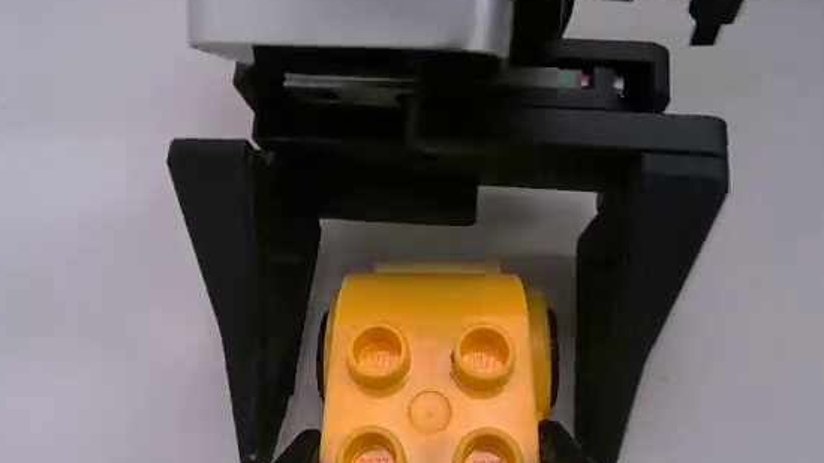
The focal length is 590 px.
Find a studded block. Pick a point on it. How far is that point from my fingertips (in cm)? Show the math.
Where the fingertips would meet: pixel (429, 459), depth ≈ 9.5 cm
Studded block: pixel (430, 406), depth ≈ 8.7 cm
Forward = object depth - fingertip depth = 8.7 - 9.5 = -0.8 cm
Right of the fingertips ≈ 0.0 cm
Down from the fingertips ≈ -1.1 cm
Straight-line distance = √(forward² + right² + down²) = √((-0.8)² + 0.0² + (-1.1)²) = 1.4 cm
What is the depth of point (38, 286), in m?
0.20
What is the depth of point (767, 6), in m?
0.30
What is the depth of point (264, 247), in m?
0.14
